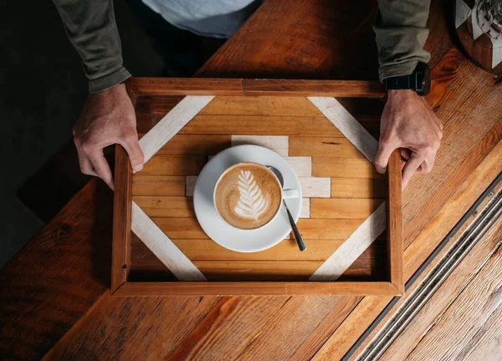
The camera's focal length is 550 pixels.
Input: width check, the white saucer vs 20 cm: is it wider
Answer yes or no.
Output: No.
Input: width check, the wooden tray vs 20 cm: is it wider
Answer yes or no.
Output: Yes.
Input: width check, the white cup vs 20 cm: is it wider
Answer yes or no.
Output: No.
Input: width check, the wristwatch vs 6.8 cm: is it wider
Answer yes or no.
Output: No.
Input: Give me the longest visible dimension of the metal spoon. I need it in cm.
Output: 12.5
